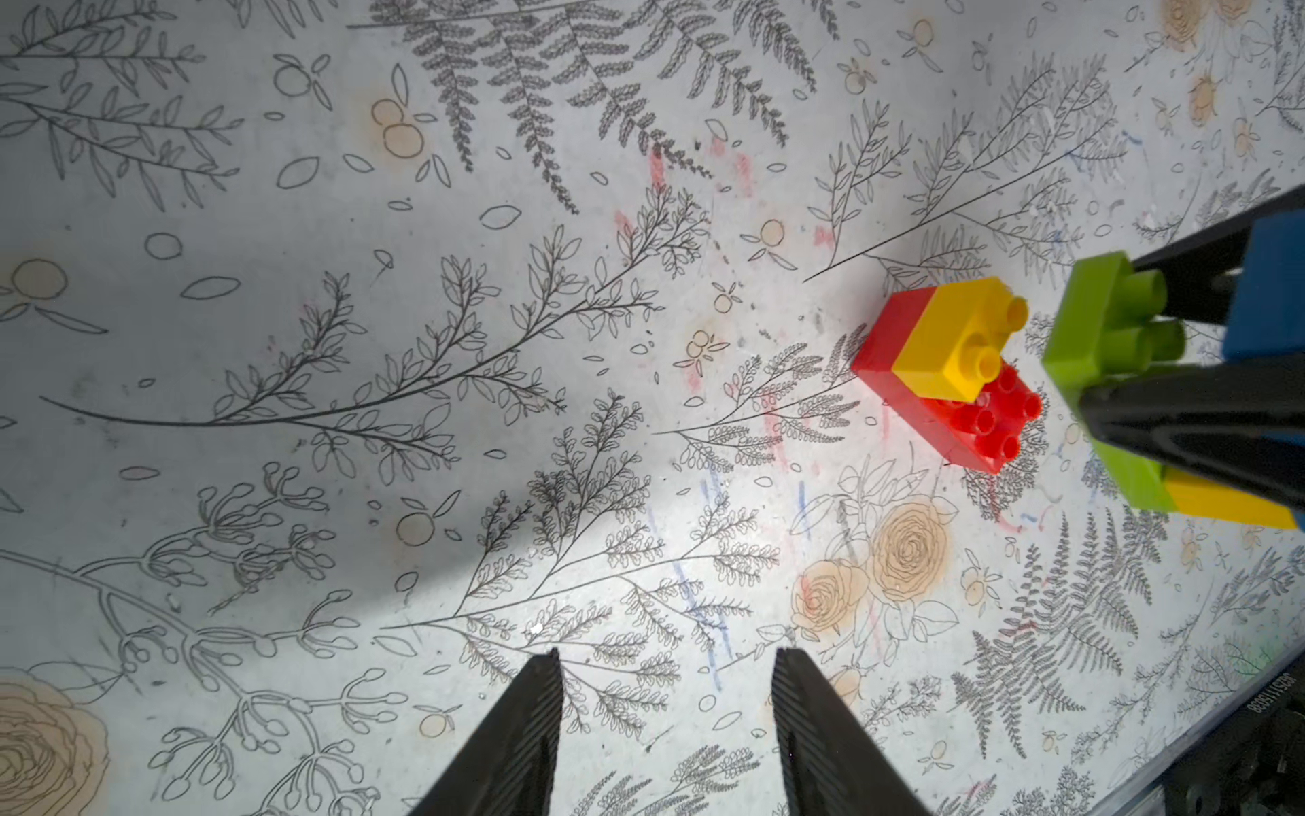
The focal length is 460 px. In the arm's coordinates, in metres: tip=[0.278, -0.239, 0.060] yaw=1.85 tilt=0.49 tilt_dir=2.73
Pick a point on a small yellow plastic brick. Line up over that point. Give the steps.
Small yellow plastic brick: at (946, 347)
Where the gripper would land: (608, 568)
Offset right in the picture ≈ 0.092 m
Offset up in the picture ≈ 0.063 m
Picture right, in the arm's axes = (cos(yaw), sin(yaw)) = (cos(1.85), sin(1.85)) = (-0.276, 0.961)
Picture up, in the arm's axes = (-sin(yaw), cos(yaw)) = (-0.961, -0.276)
Move = offset right · picture right + offset up · picture up = 0.092 · (-0.276, 0.961) + 0.063 · (-0.961, -0.276) = (-0.086, 0.071) m
Goal = tip + move = (0.278, -0.239) + (-0.086, 0.071) = (0.192, -0.168) m
Length of the move = √((-0.086)² + 0.071²) = 0.112 m
Lined up before the move (within 0.02 m)? 0.112 ≥ 0.02, so no
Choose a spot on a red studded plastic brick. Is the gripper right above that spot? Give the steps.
Red studded plastic brick: at (983, 423)
Where the gripper would land: (608, 568)
Offset right in the picture ≈ 0.116 m
Offset up in the picture ≈ 0.041 m
Picture right, in the arm's axes = (cos(yaw), sin(yaw)) = (cos(1.85), sin(1.85)) = (-0.276, 0.961)
Picture up, in the arm's axes = (-sin(yaw), cos(yaw)) = (-0.961, -0.276)
Move = offset right · picture right + offset up · picture up = 0.116 · (-0.276, 0.961) + 0.041 · (-0.961, -0.276) = (-0.071, 0.100) m
Goal = tip + move = (0.278, -0.239) + (-0.071, 0.100) = (0.207, -0.139) m
Length of the move = √((-0.071)² + 0.100²) = 0.123 m
Lined up (within 0.02 m)? 0.123 ≥ 0.02, so no
